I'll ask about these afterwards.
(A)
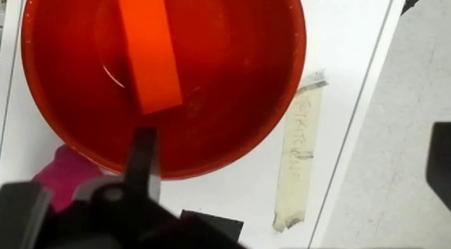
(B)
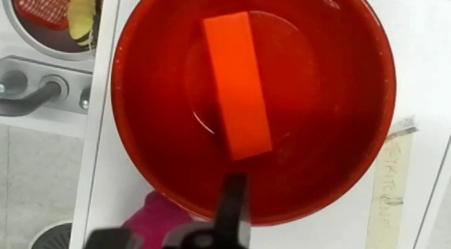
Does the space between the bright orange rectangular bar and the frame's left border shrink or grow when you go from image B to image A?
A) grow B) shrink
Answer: B)
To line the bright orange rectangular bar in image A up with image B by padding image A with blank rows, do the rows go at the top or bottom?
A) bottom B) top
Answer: B)
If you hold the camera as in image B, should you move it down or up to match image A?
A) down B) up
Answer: A)
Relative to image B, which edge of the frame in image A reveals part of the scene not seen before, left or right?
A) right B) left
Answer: A)
